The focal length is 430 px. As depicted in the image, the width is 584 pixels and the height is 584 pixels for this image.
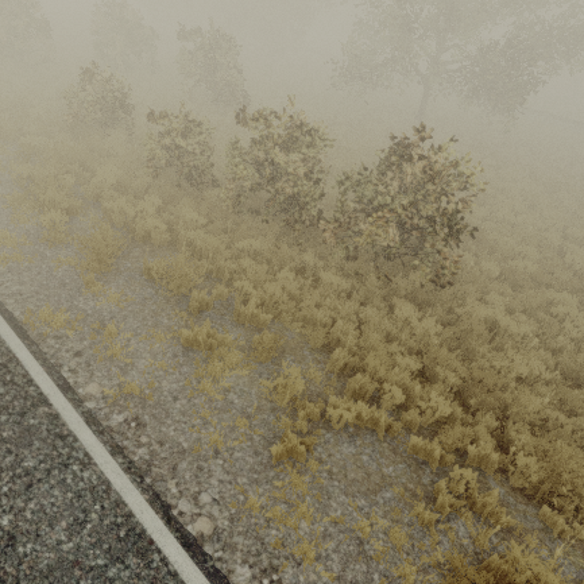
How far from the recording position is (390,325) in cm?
779

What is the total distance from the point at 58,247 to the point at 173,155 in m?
4.69

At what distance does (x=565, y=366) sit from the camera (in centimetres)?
820

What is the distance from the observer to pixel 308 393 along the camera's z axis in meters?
6.37

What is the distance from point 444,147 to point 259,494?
7.12m

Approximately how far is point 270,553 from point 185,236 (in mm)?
6649

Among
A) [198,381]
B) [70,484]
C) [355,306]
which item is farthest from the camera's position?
[355,306]

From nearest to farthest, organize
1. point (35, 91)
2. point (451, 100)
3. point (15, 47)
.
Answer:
point (35, 91) → point (15, 47) → point (451, 100)

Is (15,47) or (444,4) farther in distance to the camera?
(444,4)

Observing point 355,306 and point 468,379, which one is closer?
point 468,379

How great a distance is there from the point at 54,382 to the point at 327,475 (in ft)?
12.0

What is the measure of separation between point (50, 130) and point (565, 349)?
14947 millimetres

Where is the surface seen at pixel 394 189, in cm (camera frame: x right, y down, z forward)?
(205, -208, 886)

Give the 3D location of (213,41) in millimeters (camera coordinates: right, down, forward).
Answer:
(-3497, -11066, 18815)

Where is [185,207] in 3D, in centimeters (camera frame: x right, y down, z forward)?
(-255, -202, 1011)

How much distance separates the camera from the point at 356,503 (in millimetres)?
4941

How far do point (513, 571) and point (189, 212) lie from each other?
824 cm

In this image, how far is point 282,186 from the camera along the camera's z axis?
9670 mm

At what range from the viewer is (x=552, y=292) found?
385 inches

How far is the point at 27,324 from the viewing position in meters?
6.31

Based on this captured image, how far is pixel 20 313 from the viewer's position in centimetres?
646

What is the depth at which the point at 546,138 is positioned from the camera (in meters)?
29.8

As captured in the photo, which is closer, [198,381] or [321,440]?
[321,440]
